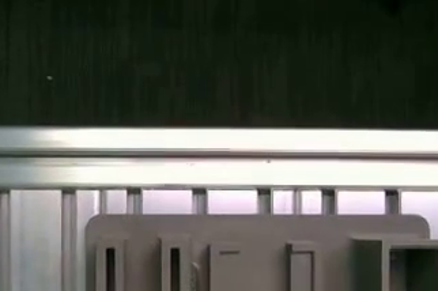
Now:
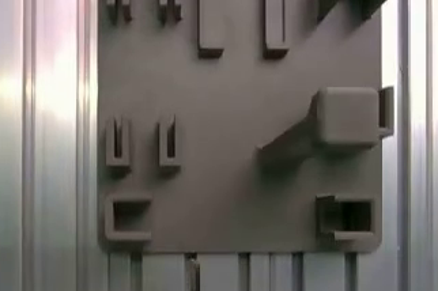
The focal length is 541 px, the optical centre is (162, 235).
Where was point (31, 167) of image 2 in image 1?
out of view
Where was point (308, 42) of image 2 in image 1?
out of view
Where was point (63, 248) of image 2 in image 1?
out of view
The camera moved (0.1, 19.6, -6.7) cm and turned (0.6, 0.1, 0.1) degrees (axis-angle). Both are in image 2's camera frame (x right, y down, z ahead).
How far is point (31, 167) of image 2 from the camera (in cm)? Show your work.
Match in image 1: out of view, so can't triangulate
Depth by eye ≈ 39.3 cm
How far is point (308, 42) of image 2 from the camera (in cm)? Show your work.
Match in image 1: out of view, so can't triangulate
Depth by eye ≈ 38.9 cm
